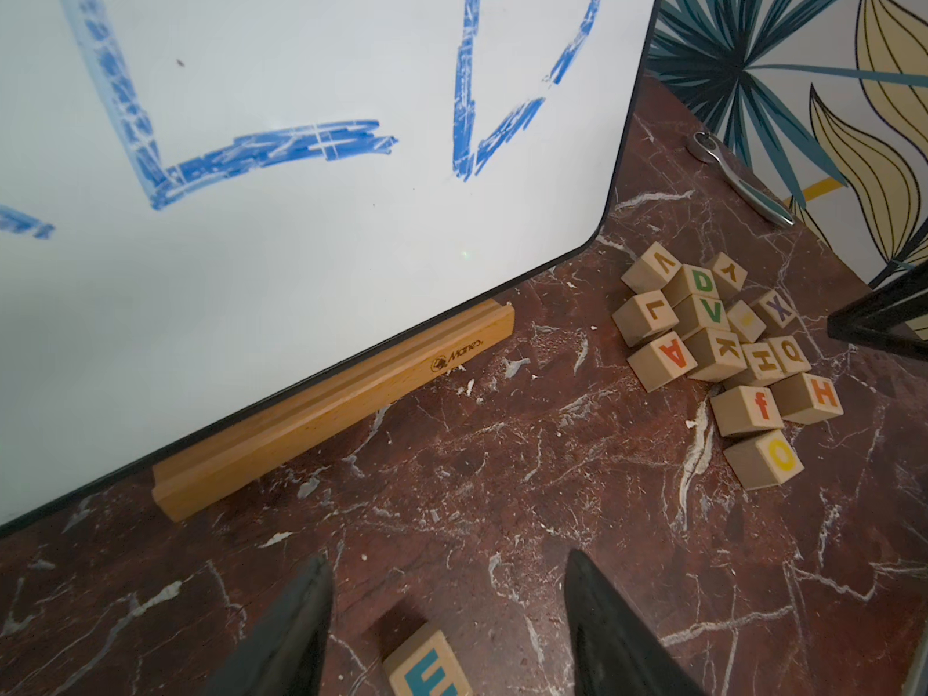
With the camera turning leftward, would whatever is at the centre of the current view leave the shot earlier or later than the wooden stand at 206,472? earlier
If the camera rolled a full turn around its lens axis, which side of the image would the cube at 805,395 be on, left or right? right
After the wrist spins the camera 180 degrees about its viewing axis, where does the cube at 805,395 appear, right or left? left
